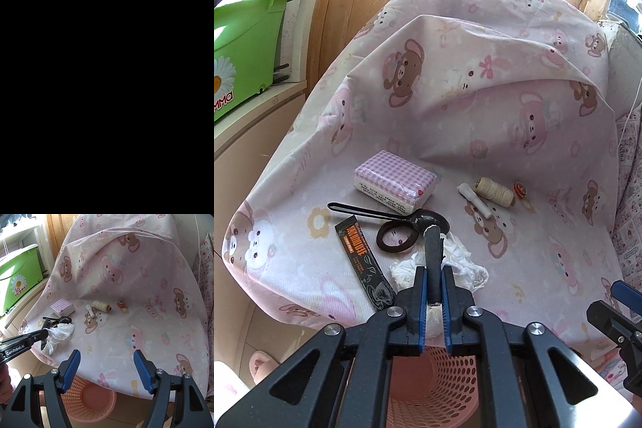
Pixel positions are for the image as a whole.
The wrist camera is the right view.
Q1. Can you tell how far the dark stick seen at column 433, row 260 is from the camera?
a. 12.0 cm
b. 18.1 cm
A1. a

Q2. Which is the closer of the two, the crumpled tissue seen at column 459, row 263 or point column 565, row 206?
a. point column 565, row 206
b. the crumpled tissue seen at column 459, row 263
A2. b

Q3. Find the depth of point column 530, row 258.
a. 4.8 cm
b. 10.0 cm
c. 20.8 cm
A3. c

